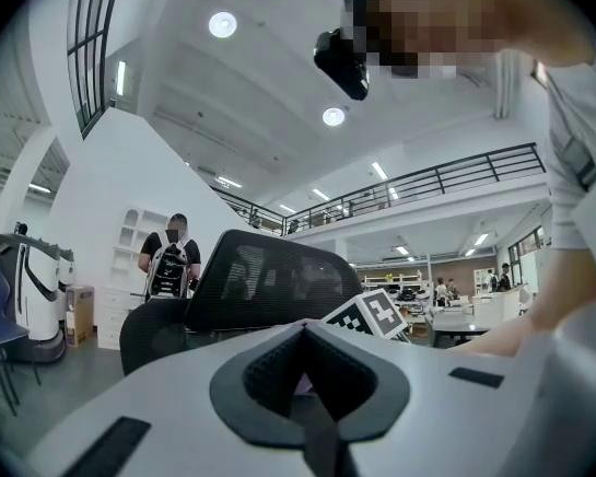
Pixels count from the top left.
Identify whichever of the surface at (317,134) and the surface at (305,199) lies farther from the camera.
the surface at (305,199)
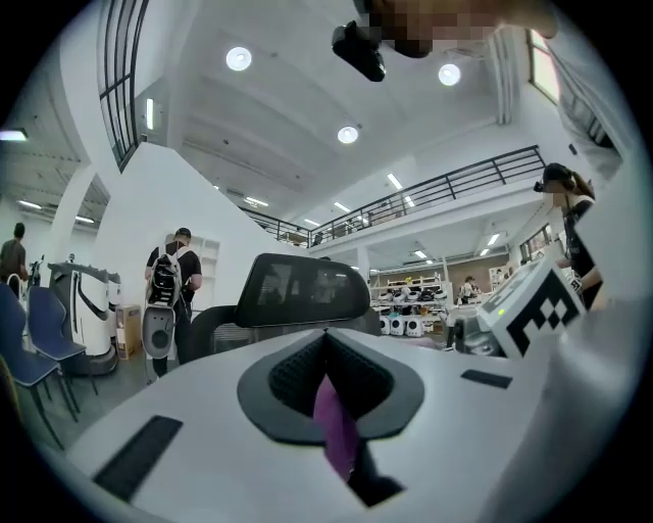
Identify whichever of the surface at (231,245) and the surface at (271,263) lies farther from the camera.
the surface at (231,245)
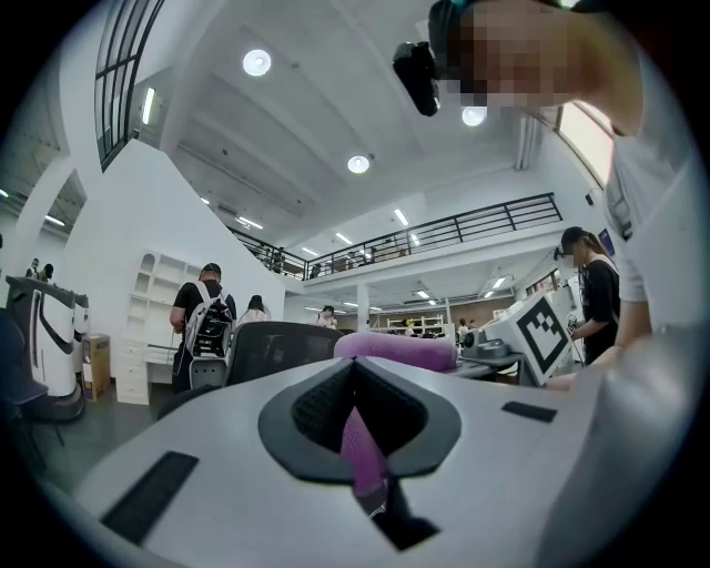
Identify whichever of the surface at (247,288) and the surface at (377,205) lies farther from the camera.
the surface at (377,205)
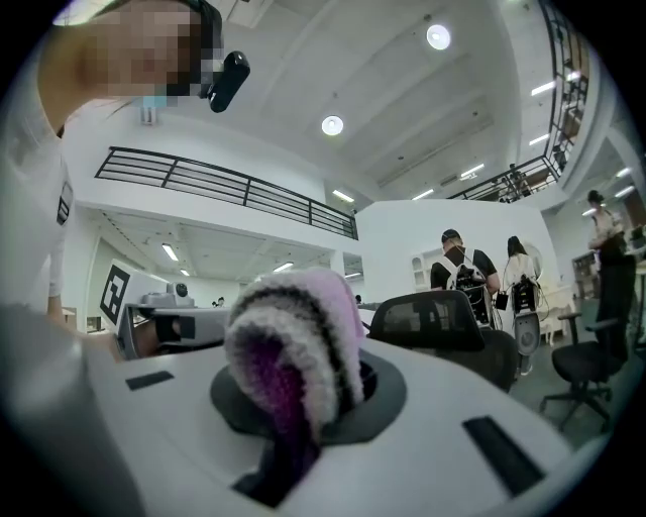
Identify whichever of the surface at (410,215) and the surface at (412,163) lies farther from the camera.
the surface at (412,163)
